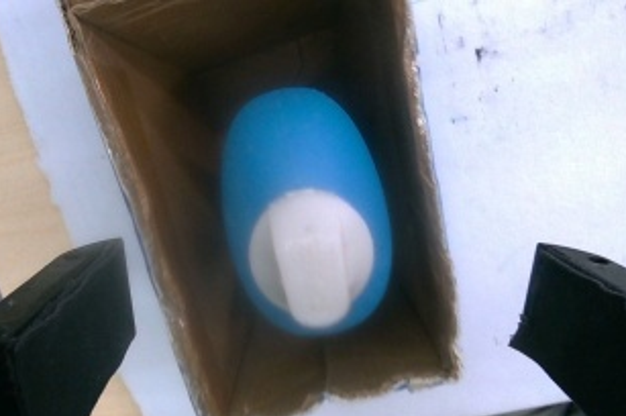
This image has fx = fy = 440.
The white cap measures thirty-two millimetres across.
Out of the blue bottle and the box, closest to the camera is the blue bottle.
